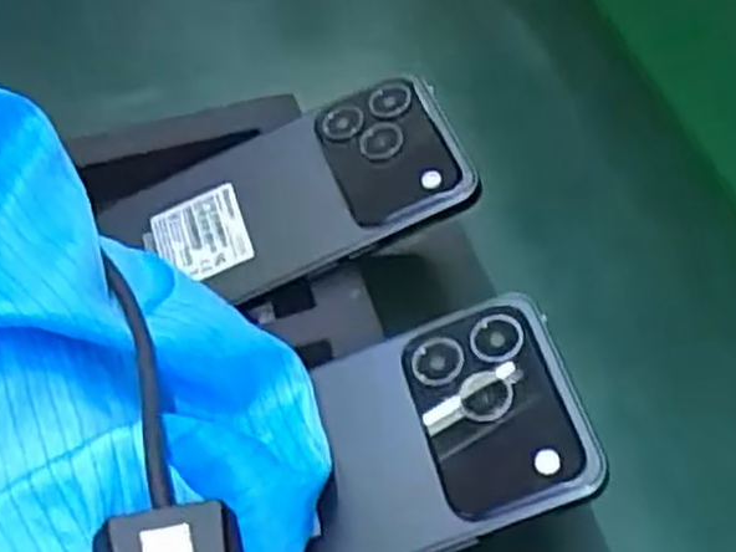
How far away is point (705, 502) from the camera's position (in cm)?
34.3

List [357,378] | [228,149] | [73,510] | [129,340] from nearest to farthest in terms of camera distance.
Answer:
[73,510] → [129,340] → [357,378] → [228,149]

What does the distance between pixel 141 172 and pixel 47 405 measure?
0.139m

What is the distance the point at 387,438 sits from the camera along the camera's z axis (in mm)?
309

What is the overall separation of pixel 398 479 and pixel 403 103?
15.3 centimetres

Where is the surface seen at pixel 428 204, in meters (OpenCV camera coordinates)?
(0.022, -0.026, 0.357)

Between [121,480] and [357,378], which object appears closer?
[121,480]

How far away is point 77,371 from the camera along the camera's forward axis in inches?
11.61

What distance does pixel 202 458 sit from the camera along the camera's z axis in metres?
0.274

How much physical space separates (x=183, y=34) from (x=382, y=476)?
296 mm

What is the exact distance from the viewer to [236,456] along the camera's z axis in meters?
0.278

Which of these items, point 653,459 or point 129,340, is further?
point 653,459

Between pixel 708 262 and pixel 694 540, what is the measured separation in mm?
107

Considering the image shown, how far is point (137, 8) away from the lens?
0.519 metres

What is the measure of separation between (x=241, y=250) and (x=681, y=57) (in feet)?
3.615

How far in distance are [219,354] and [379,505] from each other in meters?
0.068

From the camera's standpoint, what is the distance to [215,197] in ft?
1.257

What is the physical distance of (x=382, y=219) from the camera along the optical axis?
1.170 ft

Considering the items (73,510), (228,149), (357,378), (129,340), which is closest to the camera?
(73,510)

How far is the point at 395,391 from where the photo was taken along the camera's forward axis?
318mm

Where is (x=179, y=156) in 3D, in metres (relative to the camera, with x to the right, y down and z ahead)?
(-0.077, -0.049, 0.404)

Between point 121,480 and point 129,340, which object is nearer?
point 121,480

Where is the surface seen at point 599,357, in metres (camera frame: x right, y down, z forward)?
(0.089, 0.031, 0.377)
